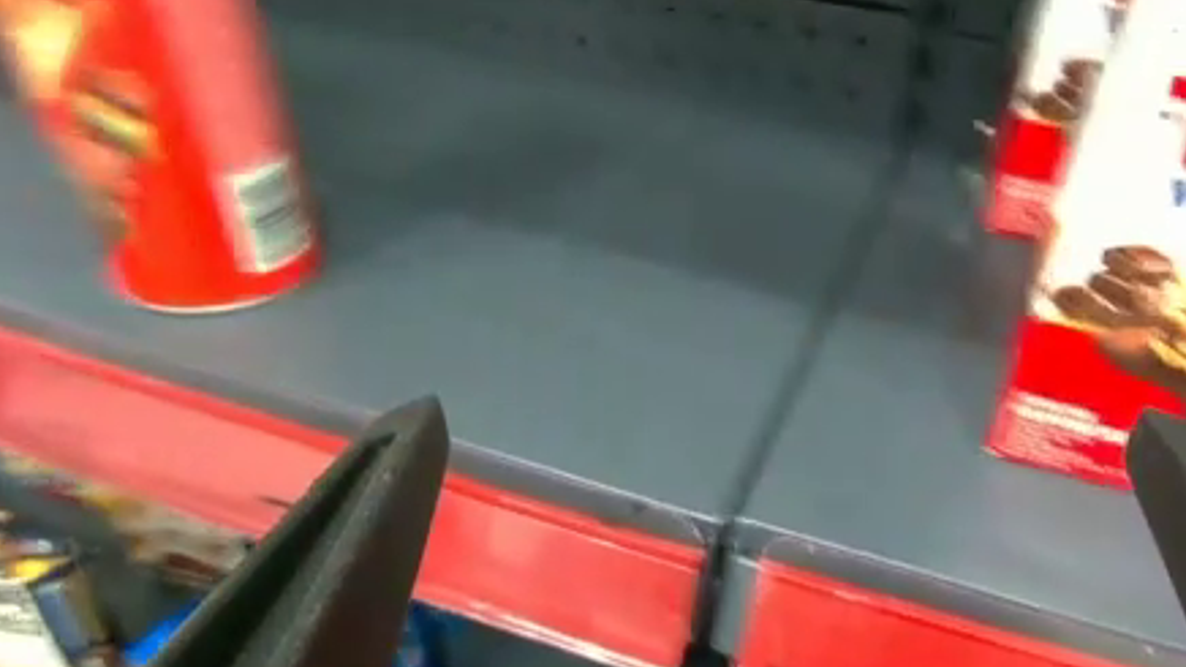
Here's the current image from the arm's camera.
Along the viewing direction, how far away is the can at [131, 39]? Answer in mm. Maybe 253 millimetres.
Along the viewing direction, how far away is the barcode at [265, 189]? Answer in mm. Maybe 292 millimetres.
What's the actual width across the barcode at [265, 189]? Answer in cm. Looks like 2.2 centimetres.
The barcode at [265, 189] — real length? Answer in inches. Roughly 1.2 inches.
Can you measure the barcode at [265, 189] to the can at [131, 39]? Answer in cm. Somewhere around 5.3 centimetres.
